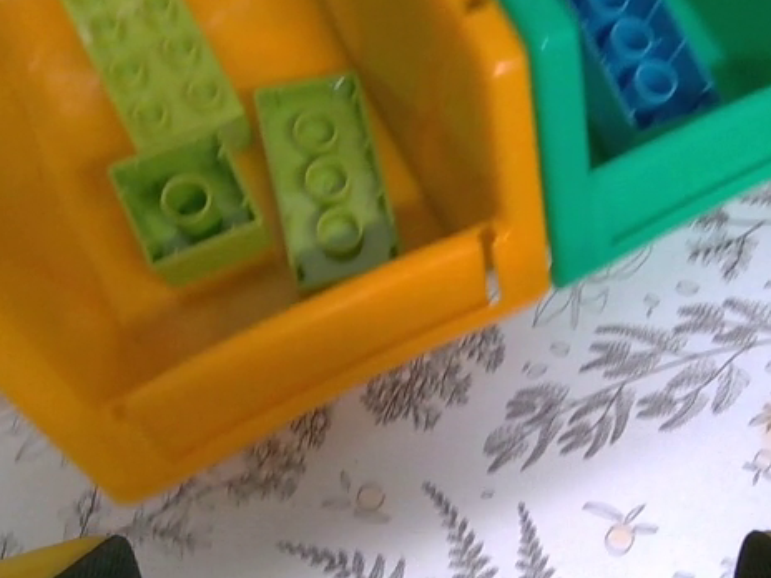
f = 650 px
(1) To make the blue brick at (x=645, y=73) bump the lime green brick at (x=339, y=228) by a sideways shove, should the shove go rightward or leftward, as the camera sees it?
Solution: leftward
(2) A lid slides in horizontally and hides the blue brick at (x=645, y=73) only after hiding the lime green brick at (x=339, y=228). From which side of the image does it enter: right or left?
Solution: left
(3) In image coordinates where y increases downward, which object has the bigger y value: the lime green brick at (x=339, y=228) or the blue brick at (x=645, y=73)?
Solution: the lime green brick
